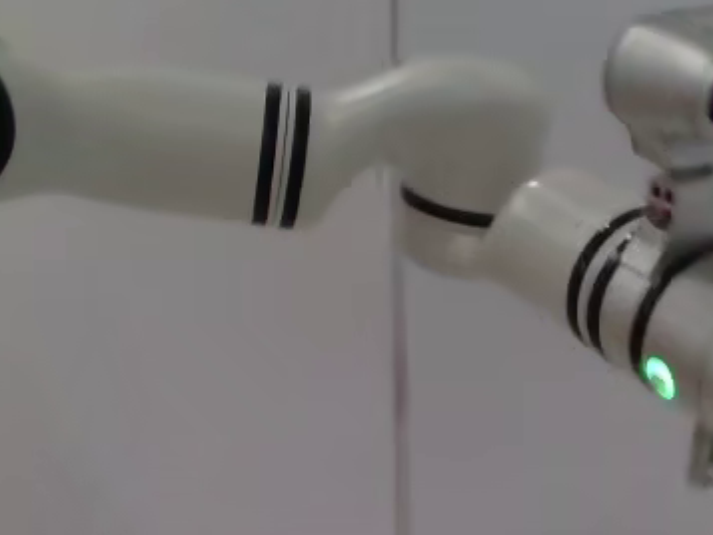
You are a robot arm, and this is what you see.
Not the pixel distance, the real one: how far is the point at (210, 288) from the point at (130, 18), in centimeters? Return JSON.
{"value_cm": 18.1}
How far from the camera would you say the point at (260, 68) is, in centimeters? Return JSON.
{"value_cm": 80.8}
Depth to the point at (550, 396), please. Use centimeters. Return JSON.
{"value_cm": 84.3}
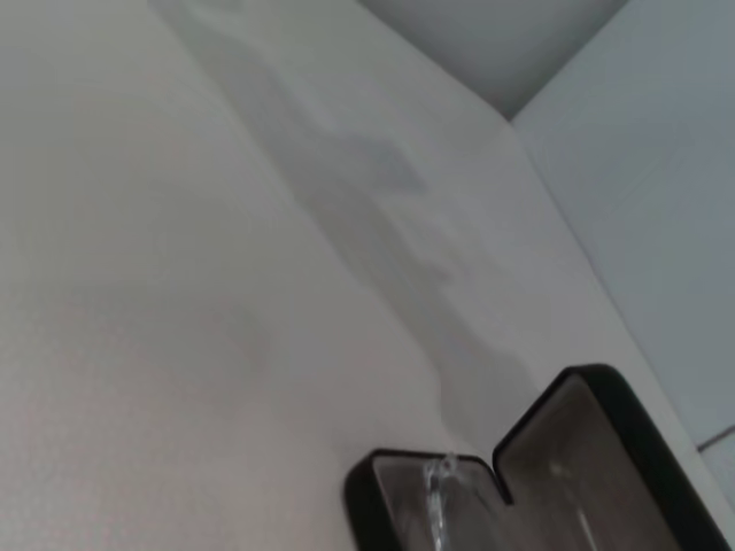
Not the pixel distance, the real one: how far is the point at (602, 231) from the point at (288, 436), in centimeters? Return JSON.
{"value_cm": 40.0}
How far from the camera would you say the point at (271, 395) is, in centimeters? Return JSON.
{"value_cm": 21.0}
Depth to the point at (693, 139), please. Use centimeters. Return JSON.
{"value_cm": 50.7}
